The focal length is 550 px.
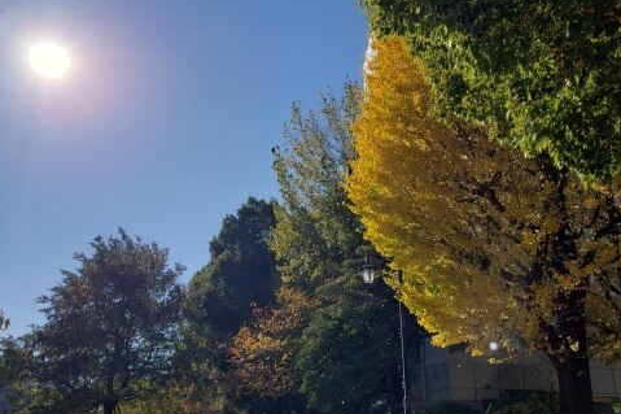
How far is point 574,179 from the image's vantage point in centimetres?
1152

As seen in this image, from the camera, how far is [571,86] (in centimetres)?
661

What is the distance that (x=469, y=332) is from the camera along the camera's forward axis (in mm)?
11921

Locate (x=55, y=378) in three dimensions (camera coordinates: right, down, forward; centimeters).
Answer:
(-1243, 833, 2565)

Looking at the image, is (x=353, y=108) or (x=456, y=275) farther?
(x=353, y=108)

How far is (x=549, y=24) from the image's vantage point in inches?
281

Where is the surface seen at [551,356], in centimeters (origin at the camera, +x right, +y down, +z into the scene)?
(508, 316, 1173)

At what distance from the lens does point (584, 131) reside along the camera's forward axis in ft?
21.6

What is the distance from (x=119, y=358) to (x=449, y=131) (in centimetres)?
2212

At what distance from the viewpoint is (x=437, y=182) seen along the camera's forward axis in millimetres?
11867

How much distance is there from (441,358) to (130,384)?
17.1 metres

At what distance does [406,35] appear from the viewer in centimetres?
830

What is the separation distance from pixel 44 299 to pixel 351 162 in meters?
21.1

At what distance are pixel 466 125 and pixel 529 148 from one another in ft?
16.0

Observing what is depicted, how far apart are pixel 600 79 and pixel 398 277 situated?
28.9 feet

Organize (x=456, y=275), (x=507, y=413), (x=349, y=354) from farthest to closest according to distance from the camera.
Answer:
(x=349, y=354), (x=507, y=413), (x=456, y=275)

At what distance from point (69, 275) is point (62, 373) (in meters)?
5.08

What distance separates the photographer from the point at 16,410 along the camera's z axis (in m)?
25.8

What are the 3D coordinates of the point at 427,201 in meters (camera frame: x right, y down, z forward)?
(2.44, -0.10, 11.66)

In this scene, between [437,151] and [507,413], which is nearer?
[437,151]

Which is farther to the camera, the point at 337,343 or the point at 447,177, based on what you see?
the point at 337,343

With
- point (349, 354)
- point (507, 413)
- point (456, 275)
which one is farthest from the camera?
point (349, 354)

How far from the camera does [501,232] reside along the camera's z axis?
11547 mm
